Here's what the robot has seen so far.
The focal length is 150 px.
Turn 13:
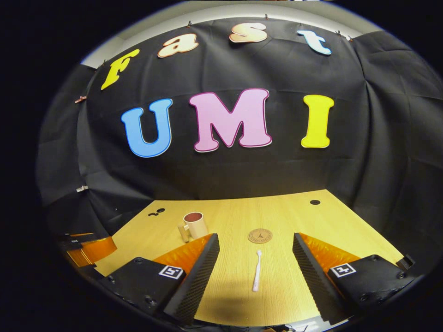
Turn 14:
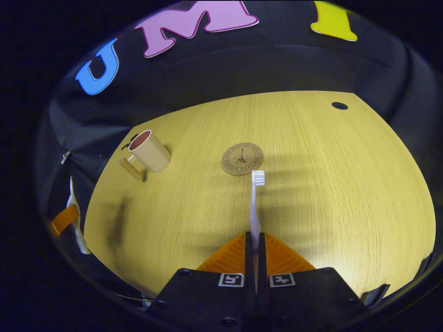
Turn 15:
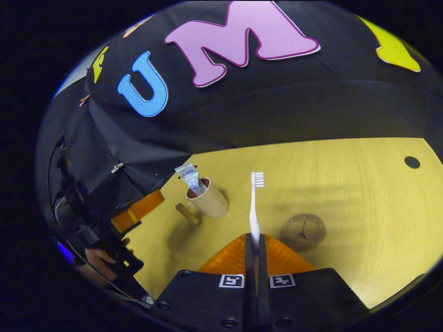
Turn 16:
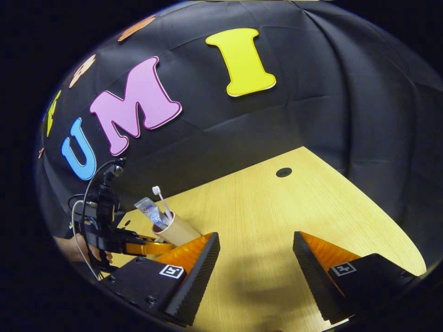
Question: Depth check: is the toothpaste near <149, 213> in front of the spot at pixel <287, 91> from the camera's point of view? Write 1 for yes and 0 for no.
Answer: 1

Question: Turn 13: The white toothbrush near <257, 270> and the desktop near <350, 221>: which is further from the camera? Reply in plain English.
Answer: The desktop.

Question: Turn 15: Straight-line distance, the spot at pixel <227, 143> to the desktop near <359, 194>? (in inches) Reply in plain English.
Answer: I'd say 21 in.

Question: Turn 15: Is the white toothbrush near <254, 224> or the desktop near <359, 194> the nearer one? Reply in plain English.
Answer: The white toothbrush is in front.

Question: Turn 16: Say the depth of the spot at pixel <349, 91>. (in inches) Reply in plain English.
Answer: 13 in from the camera.

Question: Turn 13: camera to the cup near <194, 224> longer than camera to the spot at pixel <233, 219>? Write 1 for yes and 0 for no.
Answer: 0

